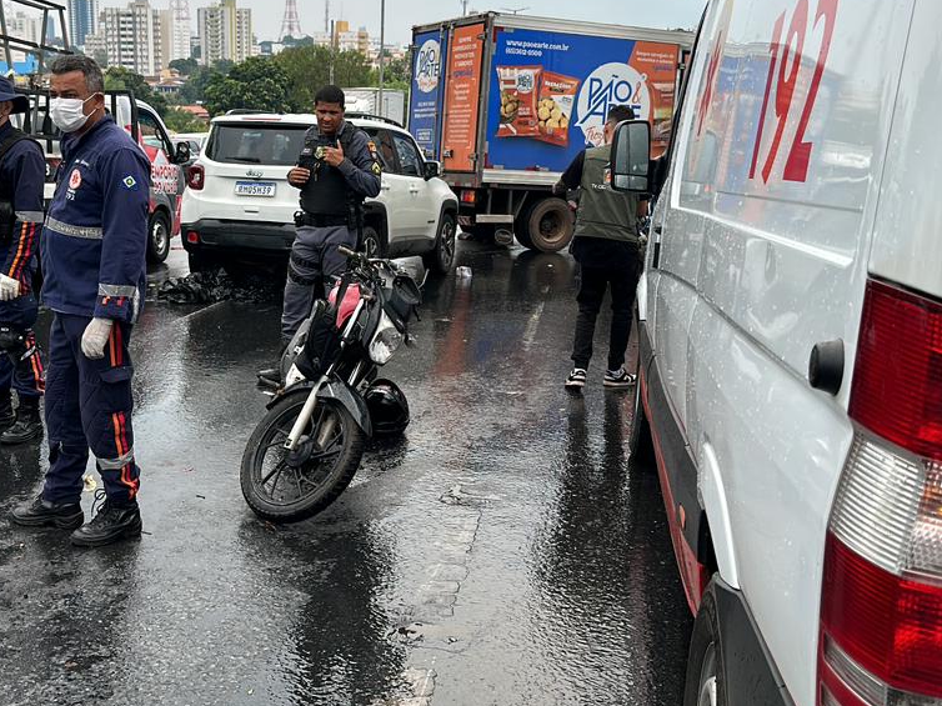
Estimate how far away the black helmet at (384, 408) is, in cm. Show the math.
Edge pixels: (384, 378), (384, 439)
Actual span: about 34.1 cm
Apparent span = 439 - 378 = 61 px
Focal length: about 1030 px
Depth = focal length * actual span / apparent span = 1030 * 34.1 / 61 = 575.8 cm
